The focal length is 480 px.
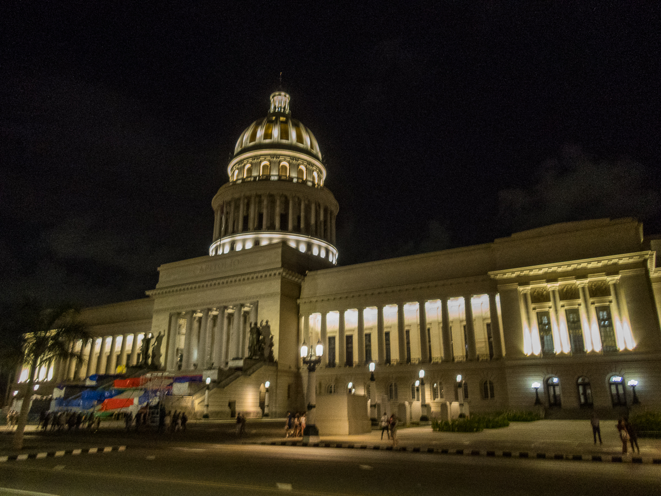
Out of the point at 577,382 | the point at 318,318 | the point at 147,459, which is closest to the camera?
the point at 147,459

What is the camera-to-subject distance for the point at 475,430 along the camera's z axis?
2680cm

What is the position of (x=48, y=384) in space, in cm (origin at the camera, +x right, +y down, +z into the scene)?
(-3985, 1932, 6806)

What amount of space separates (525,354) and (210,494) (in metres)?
36.5

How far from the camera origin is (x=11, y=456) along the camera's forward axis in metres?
16.4

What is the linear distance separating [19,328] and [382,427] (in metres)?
17.7

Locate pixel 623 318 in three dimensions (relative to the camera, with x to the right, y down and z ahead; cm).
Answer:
(2324, 558, 3828)

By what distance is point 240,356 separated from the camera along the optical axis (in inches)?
2082

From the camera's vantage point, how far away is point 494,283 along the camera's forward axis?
45.0 metres

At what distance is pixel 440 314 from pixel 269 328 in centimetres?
1834

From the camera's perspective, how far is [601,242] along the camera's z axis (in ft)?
134

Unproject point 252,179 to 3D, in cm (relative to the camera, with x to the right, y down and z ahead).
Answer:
(-1159, -1012, 7119)

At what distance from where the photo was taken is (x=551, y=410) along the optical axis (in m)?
37.2

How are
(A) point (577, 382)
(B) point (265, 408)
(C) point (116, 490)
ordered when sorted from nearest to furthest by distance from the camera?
(C) point (116, 490) → (A) point (577, 382) → (B) point (265, 408)

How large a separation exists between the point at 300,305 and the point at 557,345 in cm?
2676

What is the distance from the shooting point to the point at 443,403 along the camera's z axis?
1302 inches

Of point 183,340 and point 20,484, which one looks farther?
point 183,340

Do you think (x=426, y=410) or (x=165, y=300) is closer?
(x=426, y=410)

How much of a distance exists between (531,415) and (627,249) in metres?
16.2

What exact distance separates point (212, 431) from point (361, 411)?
8876 millimetres

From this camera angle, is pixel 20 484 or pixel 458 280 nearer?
pixel 20 484

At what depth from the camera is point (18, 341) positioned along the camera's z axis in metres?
21.7

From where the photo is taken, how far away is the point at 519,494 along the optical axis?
9750mm
